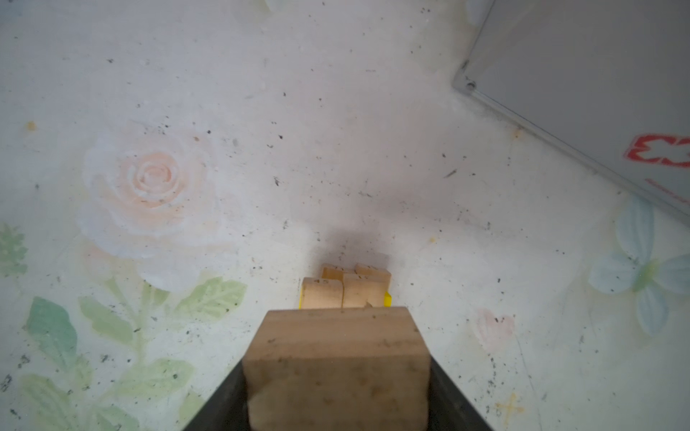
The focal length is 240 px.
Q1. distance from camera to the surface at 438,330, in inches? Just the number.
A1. 8

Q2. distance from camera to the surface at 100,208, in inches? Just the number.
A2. 7

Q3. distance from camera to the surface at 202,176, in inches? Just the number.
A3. 7

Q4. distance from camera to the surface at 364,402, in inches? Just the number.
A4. 3

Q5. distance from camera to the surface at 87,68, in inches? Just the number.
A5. 7

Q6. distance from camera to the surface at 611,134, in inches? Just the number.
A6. 6

